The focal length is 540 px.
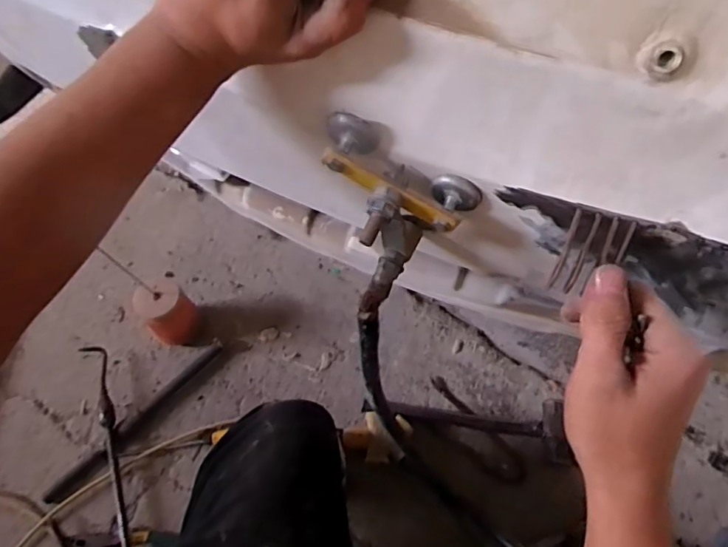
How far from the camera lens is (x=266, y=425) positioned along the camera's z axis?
68.6cm

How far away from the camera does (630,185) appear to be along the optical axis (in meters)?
0.306

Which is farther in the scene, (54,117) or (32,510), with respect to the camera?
(32,510)

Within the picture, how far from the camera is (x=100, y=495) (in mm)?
873

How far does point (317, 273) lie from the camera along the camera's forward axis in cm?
110.2

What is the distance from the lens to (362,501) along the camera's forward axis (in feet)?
2.858

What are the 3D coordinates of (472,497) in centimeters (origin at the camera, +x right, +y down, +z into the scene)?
(18.9, 38.7, 92.9)

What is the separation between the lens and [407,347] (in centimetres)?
101.7

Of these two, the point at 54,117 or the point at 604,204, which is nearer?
the point at 54,117

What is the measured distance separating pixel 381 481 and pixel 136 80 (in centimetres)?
75.4

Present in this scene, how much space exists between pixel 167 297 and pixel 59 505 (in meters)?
0.369

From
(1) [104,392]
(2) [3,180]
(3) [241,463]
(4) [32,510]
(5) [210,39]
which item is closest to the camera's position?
(2) [3,180]

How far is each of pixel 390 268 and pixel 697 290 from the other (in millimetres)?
208

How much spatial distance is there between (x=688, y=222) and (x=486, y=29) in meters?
0.160

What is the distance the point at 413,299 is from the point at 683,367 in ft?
2.687

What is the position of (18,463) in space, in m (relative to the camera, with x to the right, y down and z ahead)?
(-0.584, 0.319, 0.903)

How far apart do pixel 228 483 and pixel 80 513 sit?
0.400 meters

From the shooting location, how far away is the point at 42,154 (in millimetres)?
271

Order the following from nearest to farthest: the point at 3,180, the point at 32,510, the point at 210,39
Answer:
the point at 3,180 → the point at 210,39 → the point at 32,510

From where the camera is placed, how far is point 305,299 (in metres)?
1.080

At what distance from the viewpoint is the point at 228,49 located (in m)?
0.298

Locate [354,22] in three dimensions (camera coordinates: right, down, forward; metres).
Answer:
(-0.005, -0.132, 0.282)

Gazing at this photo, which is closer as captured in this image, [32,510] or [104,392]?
[32,510]
